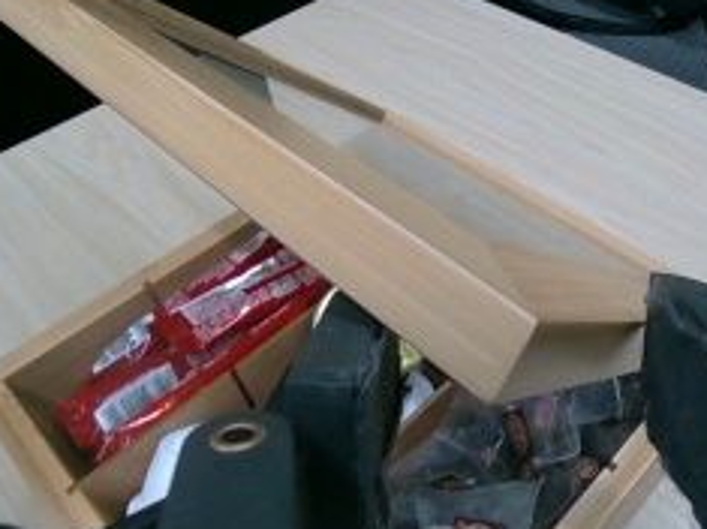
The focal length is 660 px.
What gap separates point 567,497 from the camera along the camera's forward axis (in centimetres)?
24.1

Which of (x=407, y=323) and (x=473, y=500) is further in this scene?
(x=473, y=500)

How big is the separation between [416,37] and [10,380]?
426mm

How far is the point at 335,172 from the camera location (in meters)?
0.093

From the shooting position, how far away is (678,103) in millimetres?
473

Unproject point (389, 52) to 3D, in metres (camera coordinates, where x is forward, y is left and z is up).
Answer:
(0.570, -0.033, 0.183)

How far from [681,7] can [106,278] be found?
1.652 metres

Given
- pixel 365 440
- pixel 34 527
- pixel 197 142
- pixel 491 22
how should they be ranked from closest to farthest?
pixel 365 440 → pixel 197 142 → pixel 34 527 → pixel 491 22

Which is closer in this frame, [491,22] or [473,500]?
[473,500]

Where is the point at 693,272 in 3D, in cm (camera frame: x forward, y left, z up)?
(36.4, -20.3, -0.4)

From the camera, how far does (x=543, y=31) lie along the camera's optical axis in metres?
0.565

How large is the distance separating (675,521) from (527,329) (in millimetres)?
265

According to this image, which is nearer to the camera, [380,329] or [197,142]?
[380,329]

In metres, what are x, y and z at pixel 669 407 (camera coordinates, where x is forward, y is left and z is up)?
(0.080, -0.041, -0.019)

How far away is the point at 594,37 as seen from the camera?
1649 millimetres

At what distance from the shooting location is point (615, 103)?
48.2 cm

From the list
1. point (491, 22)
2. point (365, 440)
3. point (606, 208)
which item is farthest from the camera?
point (491, 22)

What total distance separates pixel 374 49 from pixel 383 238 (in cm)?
52.9

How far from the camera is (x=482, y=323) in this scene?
0.233ft

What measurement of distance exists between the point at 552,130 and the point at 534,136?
15 millimetres

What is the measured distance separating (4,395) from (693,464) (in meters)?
0.284

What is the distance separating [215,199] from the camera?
0.470 metres

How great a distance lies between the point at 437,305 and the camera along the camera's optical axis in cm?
7.4
